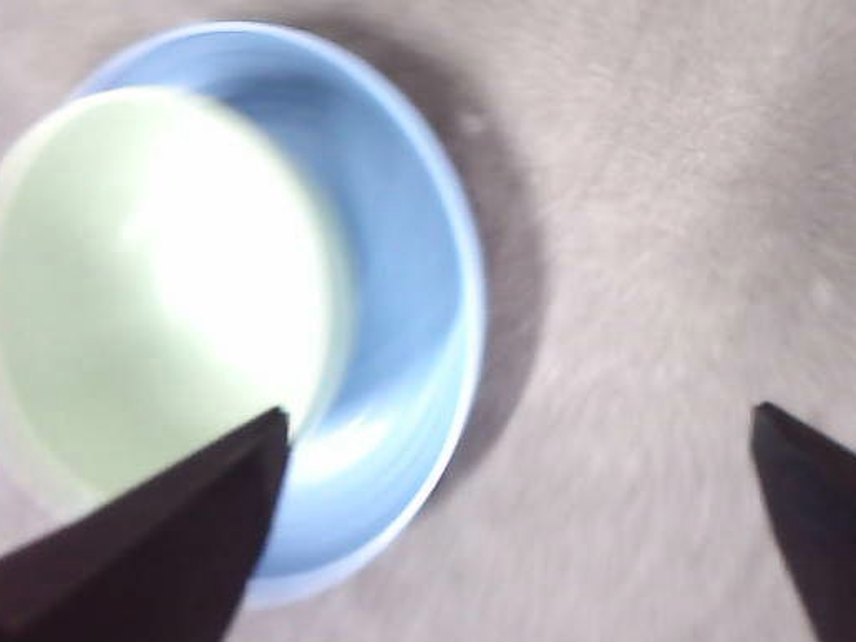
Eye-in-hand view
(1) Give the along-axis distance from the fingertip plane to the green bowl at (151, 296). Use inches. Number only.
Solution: 6.0
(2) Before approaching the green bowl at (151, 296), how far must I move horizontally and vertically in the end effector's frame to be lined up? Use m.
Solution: 0.138 left, then 0.046 down
